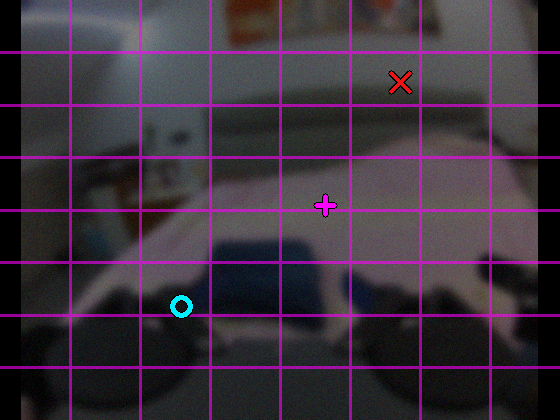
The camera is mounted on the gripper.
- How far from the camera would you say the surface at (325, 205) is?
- 87.0 centimeters.
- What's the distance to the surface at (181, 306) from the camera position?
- 7.8 centimeters.
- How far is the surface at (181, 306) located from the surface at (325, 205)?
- 81.8 centimeters.
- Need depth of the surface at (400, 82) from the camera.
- 124.4 centimeters.
